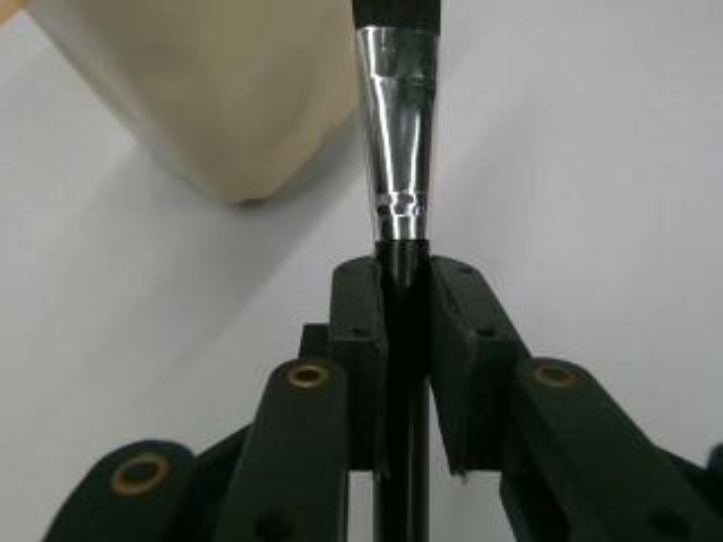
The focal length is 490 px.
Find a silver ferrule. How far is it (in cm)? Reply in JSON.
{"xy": [396, 50], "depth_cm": 8.9}
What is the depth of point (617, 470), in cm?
5.0
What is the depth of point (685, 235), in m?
0.169
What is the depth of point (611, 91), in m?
0.197
